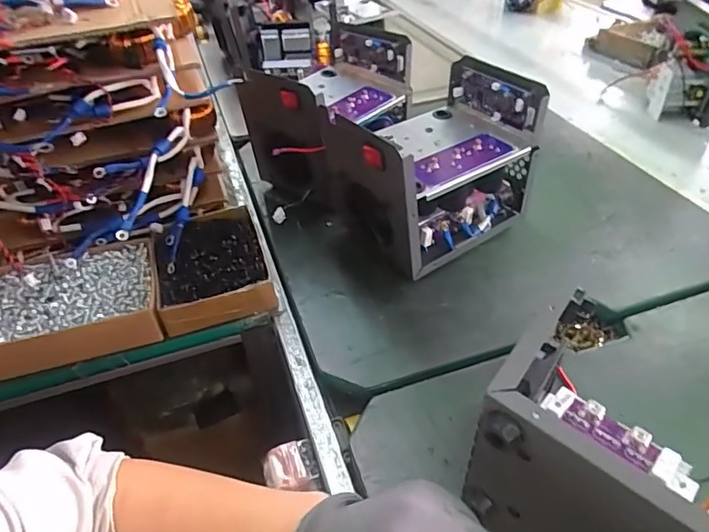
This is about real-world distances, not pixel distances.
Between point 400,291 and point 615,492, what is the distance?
352 mm

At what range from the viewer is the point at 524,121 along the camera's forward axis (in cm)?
60.8

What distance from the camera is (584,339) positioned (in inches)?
23.48

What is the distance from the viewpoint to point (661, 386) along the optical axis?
1.635 ft

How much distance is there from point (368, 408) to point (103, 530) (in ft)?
0.804

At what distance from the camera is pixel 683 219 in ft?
2.297

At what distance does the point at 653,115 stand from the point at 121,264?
94.5cm

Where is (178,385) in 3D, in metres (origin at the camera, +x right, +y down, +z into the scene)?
(-0.299, 0.204, 0.860)

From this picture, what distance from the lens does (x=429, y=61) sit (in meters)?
1.320

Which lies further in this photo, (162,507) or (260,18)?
(260,18)

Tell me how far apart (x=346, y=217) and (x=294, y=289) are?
0.120 meters

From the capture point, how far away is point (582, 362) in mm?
521

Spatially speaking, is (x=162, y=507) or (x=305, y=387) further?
(x=305, y=387)

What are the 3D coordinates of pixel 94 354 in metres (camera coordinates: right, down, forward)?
(-0.290, 0.099, 0.562)

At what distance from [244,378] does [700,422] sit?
0.784 m

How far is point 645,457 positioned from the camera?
0.320 m

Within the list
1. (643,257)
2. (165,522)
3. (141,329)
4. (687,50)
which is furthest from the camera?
(687,50)

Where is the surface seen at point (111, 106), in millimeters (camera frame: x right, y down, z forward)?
(-280, -183, 581)

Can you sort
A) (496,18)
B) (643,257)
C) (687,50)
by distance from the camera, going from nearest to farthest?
(643,257) → (687,50) → (496,18)

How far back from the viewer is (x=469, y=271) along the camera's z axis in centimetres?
64.2

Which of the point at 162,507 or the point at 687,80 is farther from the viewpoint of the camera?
the point at 687,80

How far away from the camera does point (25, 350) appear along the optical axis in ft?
1.745
